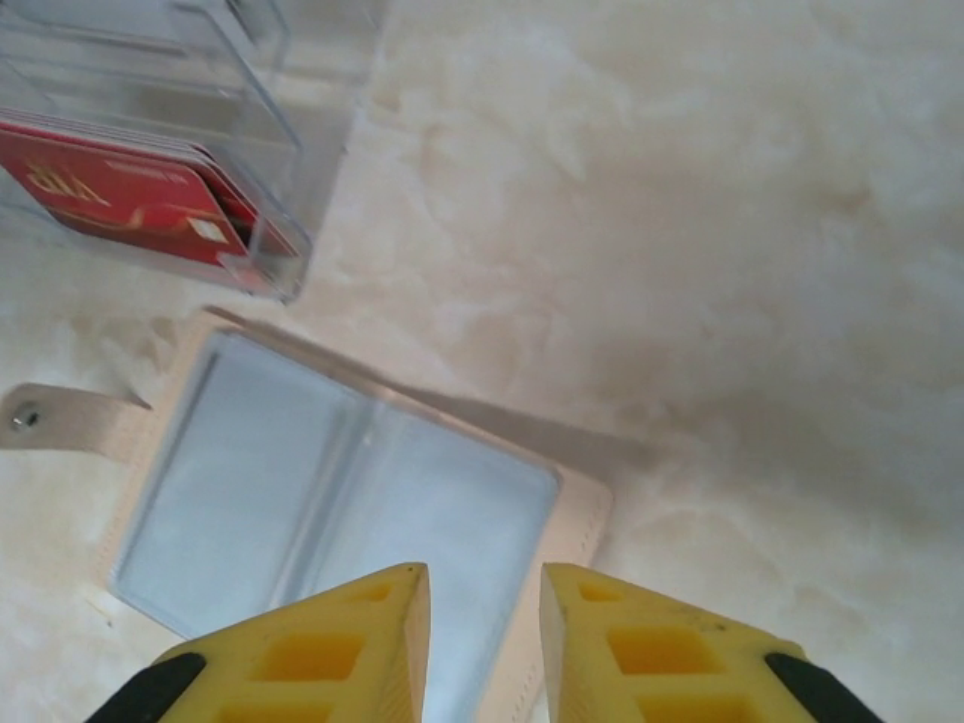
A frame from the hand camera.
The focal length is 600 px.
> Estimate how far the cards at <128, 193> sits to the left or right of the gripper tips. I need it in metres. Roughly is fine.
About 0.11 m left, I think.
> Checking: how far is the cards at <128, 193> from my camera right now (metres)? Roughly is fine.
That's 0.18 m.
